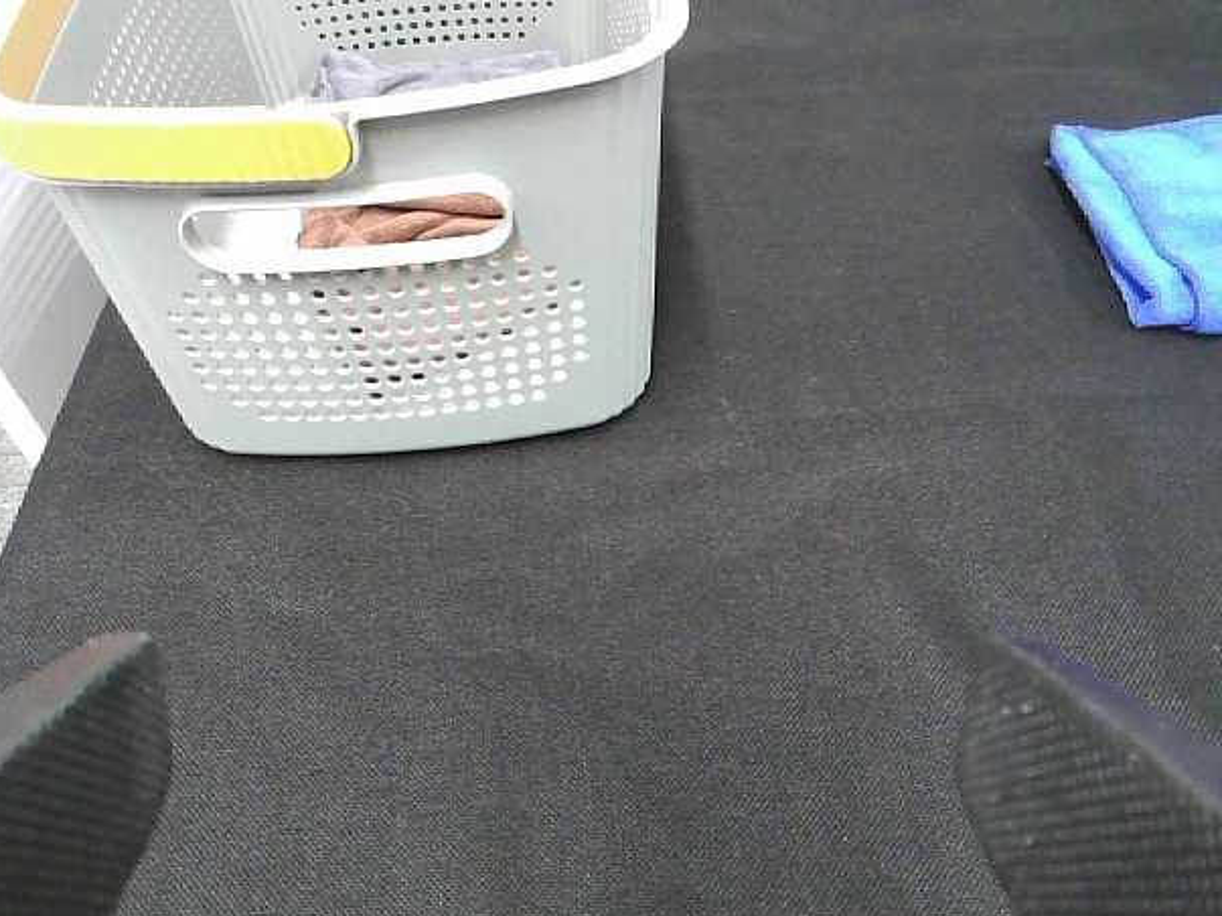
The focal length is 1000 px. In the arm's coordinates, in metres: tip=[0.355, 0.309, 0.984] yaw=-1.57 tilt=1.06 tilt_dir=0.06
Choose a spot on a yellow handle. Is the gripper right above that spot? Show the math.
Yellow handle: pixel (167, 140)
Spot straight below the gripper: below the picture
Gap right in the picture ≈ -0.127 m
Gap up in the picture ≈ 0.214 m
Picture right, in the arm's axes = (cos(yaw), sin(yaw)) = (cos(-1.57), sin(-1.57)) = (0.001, -1.000)
Picture up, in the arm's axes = (-sin(yaw), cos(yaw)) = (1.000, 0.001)
Move = gap right * picture right + gap up * picture up = -0.127 * (0.001, -1.000) + 0.214 * (1.000, 0.001) = (0.214, 0.127) m
Target = tip + move = (0.355, 0.309) + (0.214, 0.127) = (0.569, 0.436) m
Length of the move = sqrt(0.214^2 + 0.127^2) = 0.249 m
Lined up (within 0.02 m)? 0.249 >= 0.02, so no
